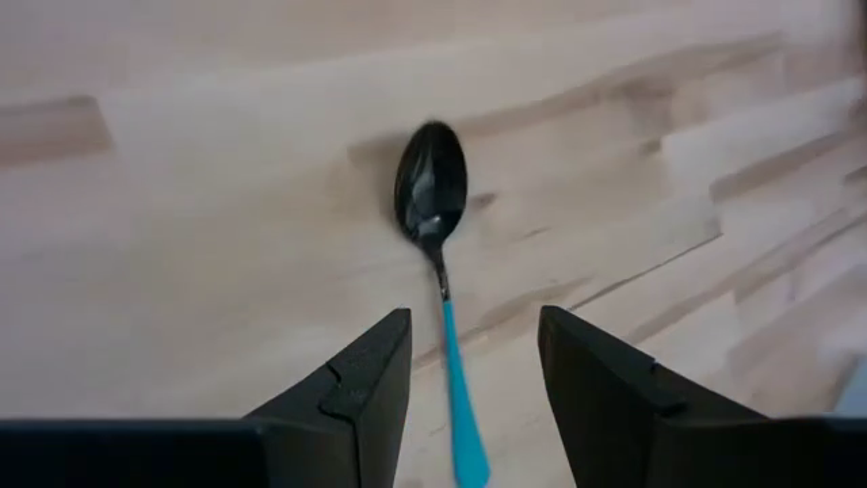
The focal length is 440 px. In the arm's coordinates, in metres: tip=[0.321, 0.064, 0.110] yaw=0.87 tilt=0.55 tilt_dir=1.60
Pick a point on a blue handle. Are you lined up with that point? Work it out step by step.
Blue handle: pixel (455, 387)
Spot straight below the gripper: (357, 288)
Error right in the image ≈ 0.053 m
Error up in the image ≈ -0.056 m
Image right, in the arm's axes = (cos(yaw), sin(yaw)) = (cos(0.87), sin(0.87)) = (0.645, 0.764)
Image up, in the arm's axes = (-sin(yaw), cos(yaw)) = (-0.764, 0.645)
Move = error right * image right + error up * image up = 0.053 * (0.645, 0.764) + (-0.056) * (-0.764, 0.645) = (0.077, 0.004) m
New position = tip + move = (0.321, 0.064) + (0.077, 0.004) = (0.398, 0.068) m
Length of the move = sqrt(0.077^2 + 0.004^2) = 0.077 m
Lined up (within 0.02 m)? 0.077 >= 0.02, so no
